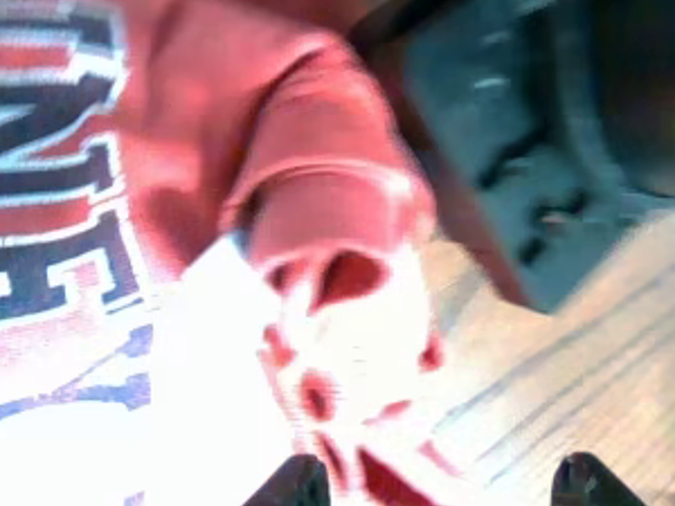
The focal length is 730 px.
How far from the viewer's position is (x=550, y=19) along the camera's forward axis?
0.13 meters

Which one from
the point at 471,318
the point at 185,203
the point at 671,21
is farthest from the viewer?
the point at 471,318

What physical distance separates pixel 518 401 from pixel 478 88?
0.17 m

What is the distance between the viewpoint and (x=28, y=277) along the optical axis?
0.17 m

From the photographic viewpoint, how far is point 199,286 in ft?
0.62

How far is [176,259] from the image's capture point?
0.19 meters

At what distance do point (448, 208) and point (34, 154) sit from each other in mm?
91

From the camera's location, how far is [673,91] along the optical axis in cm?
11.3

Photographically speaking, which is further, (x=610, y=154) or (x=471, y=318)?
(x=471, y=318)

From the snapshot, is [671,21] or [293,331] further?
[293,331]

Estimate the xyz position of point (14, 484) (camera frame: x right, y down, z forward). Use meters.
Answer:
(-0.074, 0.054, 0.183)

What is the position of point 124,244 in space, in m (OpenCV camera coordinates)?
(-0.049, -0.002, 0.180)

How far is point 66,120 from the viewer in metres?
0.17

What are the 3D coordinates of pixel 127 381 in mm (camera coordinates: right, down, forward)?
(-50, 31, 188)

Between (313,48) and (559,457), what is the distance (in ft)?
0.67

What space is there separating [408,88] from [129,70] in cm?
7.3

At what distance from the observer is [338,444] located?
0.18m

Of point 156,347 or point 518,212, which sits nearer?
point 518,212

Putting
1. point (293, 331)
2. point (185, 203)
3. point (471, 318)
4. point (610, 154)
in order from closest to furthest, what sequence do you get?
point (610, 154) < point (293, 331) < point (185, 203) < point (471, 318)

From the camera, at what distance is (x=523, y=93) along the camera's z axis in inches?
5.58

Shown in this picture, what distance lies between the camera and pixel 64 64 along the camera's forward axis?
0.17 m

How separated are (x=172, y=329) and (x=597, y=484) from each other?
131mm

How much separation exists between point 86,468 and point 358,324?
79 millimetres
